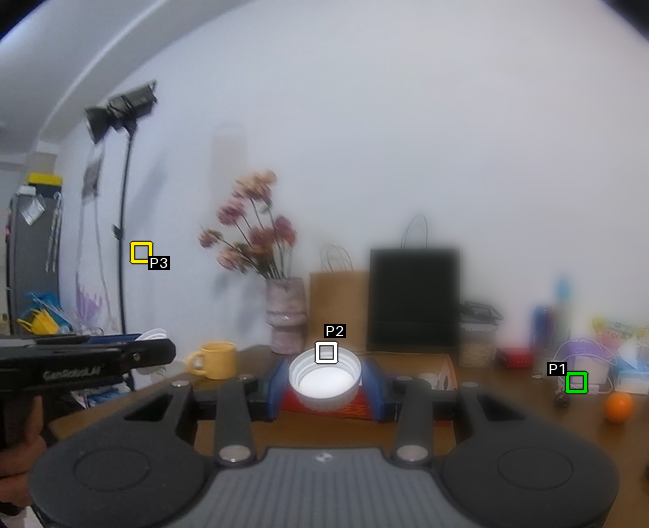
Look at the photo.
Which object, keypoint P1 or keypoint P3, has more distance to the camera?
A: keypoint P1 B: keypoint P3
B
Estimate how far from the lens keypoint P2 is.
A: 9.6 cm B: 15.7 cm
B
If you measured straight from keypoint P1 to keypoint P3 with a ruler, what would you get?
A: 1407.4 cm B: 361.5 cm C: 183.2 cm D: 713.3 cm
C
